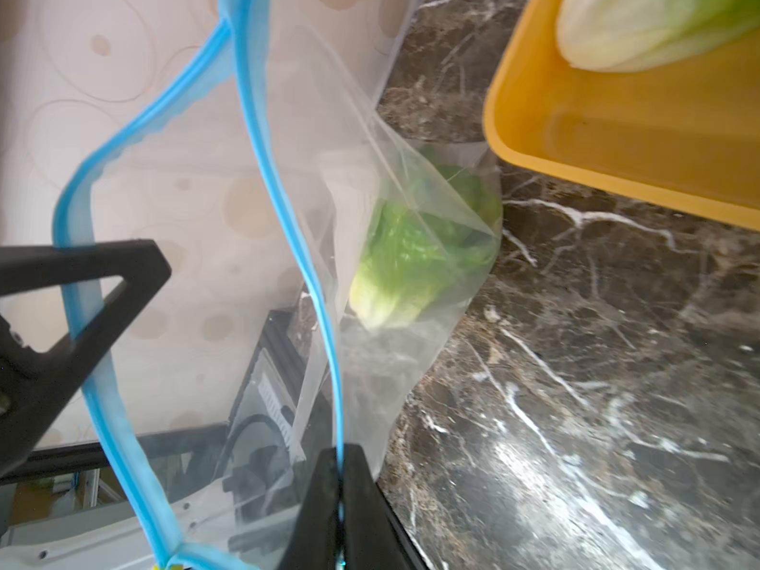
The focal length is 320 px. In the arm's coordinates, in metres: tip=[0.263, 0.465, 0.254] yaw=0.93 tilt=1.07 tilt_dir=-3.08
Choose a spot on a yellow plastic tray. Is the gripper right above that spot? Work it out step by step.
Yellow plastic tray: at (685, 135)
Where the gripper would land: (585, 411)
Offset right in the image: about 0.086 m
Offset up in the image: about 0.172 m
Image right, in the arm's axes = (cos(yaw), sin(yaw)) = (cos(0.93), sin(0.93)) = (0.598, 0.802)
Image up, in the arm's axes = (-sin(yaw), cos(yaw)) = (-0.802, 0.598)
Move = offset right * image right + offset up * image up = 0.086 * (0.598, 0.802) + 0.172 * (-0.802, 0.598) = (-0.087, 0.172) m
Goal = tip + move = (0.263, 0.465) + (-0.087, 0.172) = (0.176, 0.637) m
Distance to move = sqrt((-0.087)^2 + 0.172^2) = 0.193 m
Lined up (within 0.02 m)? 0.193 >= 0.02, so no
